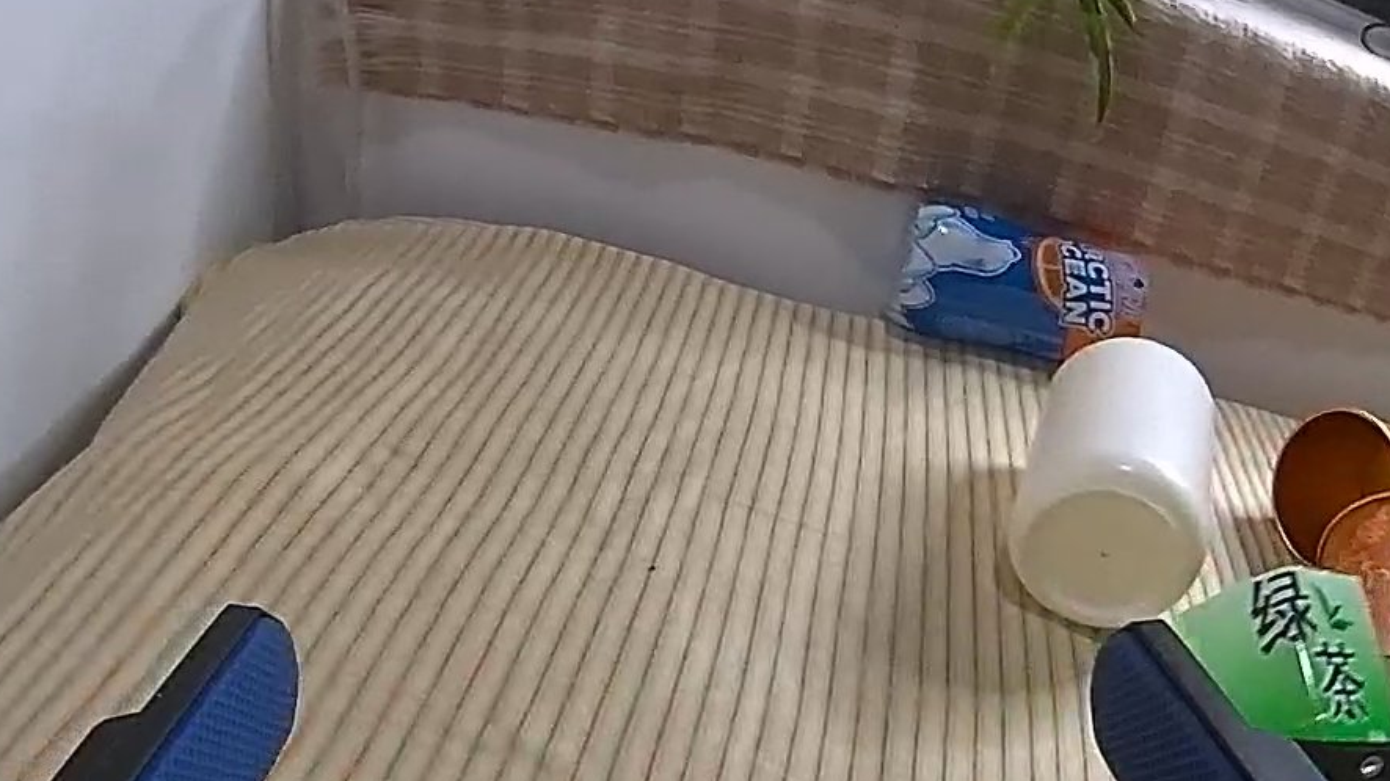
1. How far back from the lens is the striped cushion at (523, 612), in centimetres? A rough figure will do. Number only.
28
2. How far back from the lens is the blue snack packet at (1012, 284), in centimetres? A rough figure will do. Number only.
44
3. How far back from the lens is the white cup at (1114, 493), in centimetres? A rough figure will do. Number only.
28
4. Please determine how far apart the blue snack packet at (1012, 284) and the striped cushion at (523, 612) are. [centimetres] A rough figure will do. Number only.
28
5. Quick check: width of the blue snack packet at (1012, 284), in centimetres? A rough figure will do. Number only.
6
